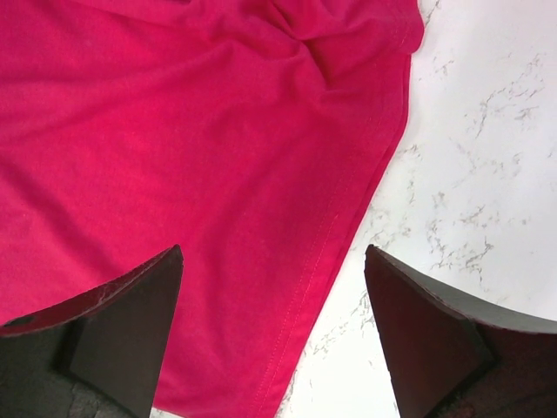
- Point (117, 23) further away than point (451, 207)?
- no
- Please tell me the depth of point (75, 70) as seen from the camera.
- about 8.3 inches
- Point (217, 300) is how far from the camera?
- about 9.7 inches
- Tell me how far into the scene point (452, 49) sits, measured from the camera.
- about 8.6 inches
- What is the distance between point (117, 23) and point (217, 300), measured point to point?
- about 7.6 inches
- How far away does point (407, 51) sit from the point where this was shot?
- about 8.5 inches
